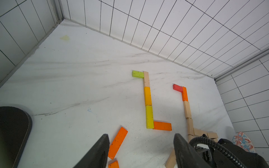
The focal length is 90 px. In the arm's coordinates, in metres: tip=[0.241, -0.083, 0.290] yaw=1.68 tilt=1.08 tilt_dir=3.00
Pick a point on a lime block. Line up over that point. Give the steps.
Lime block: pixel (137, 74)
Going straight down, the gripper lands at: (104, 144)
Offset right in the picture ≈ 0.107 m
Offset up in the picture ≈ 0.284 m
Picture right, in the arm's axes = (cos(yaw), sin(yaw)) = (cos(1.68), sin(1.68)) = (-0.109, 0.994)
Picture up, in the arm's axes = (-sin(yaw), cos(yaw)) = (-0.994, -0.109)
Move = offset right × picture right + offset up × picture up = 0.107 × (-0.109, 0.994) + 0.284 × (-0.994, -0.109) = (-0.294, 0.075) m
Target = tip + move = (0.241, -0.083) + (-0.294, 0.075) = (-0.053, -0.008) m
Length of the move = √((-0.294)² + 0.075²) = 0.303 m
Lined up before the move (within 0.02 m)? 0.303 ≥ 0.02, so no
